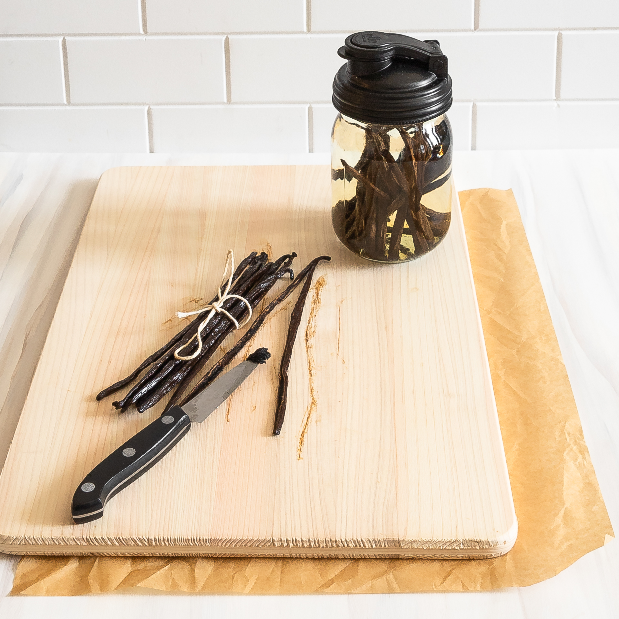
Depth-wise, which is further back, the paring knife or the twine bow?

the twine bow

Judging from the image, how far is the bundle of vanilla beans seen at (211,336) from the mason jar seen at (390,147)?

6.7 inches

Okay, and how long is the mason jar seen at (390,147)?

5.8 inches

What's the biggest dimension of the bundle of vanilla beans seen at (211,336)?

6.6 inches

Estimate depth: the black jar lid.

25.7 inches

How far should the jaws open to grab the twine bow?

1.7 inches

